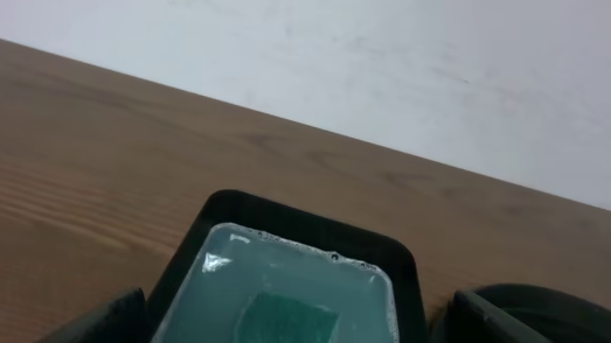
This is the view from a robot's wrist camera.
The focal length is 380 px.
### Who's closer to the camera, point (412, 181) or point (175, 322)?
point (175, 322)

### For this image, determine the depth of point (365, 41).
approx. 22.2 in

### If I'm looking through this camera, how far away is point (383, 50)?
approx. 22.4 in

### What's the distance from my viewpoint to point (236, 1)?
approx. 21.5 in

### Has point (249, 165) got more than 40 in of space between it and the camera?
nope

### Point (549, 9) is how far from the camera?
approx. 21.1 in

### Quick check: how far is point (236, 1) from point (383, 50)?
approx. 8.9 in

